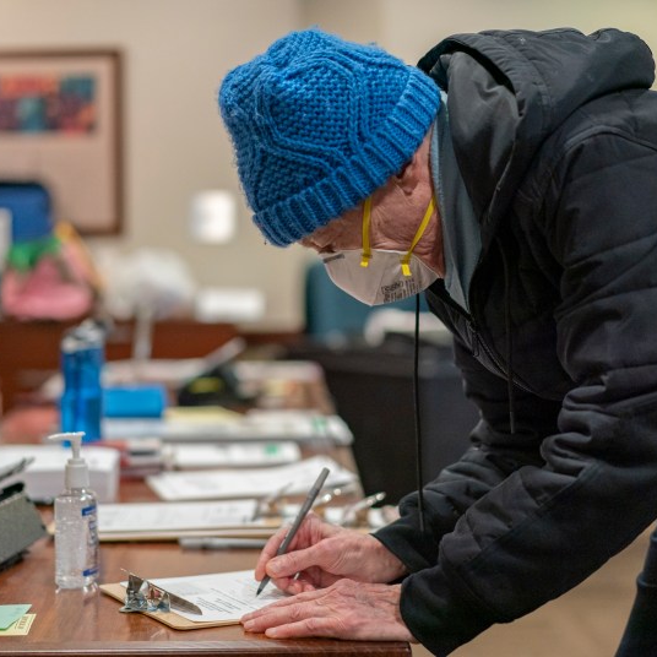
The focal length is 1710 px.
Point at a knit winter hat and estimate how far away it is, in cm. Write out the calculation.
Pixel: (321, 128)
Opposite edges: (243, 189), (405, 64)
Apparent size = √((405 − 243)² + (189 − 64)²) = 205 px
Actual size ≈ 20.4 cm
Depth = focal length × actual size ÷ apparent size = 1710 × 20.4 ÷ 205 = 170.2 cm
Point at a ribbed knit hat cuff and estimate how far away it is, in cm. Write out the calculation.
Pixel: (356, 169)
Opposite edges: (270, 243), (439, 96)
Apparent size = √((439 − 270)² + (243 − 96)²) = 224 px
Actual size ≈ 22.4 cm
Depth = focal length × actual size ÷ apparent size = 1710 × 22.4 ÷ 224 = 171.0 cm
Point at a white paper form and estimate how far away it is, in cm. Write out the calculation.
Pixel: (248, 481)
Opposite edges: (152, 488), (353, 473)
Apparent size = √((353 − 152)² + (488 − 473)²) = 202 px
Actual size ≈ 27.8 cm
Depth = focal length × actual size ÷ apparent size = 1710 × 27.8 ÷ 202 = 235.3 cm
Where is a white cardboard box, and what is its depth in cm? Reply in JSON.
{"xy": [32, 477], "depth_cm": 219.4}
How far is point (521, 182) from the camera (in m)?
1.64
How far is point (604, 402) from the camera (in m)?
1.59
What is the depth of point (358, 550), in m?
1.83
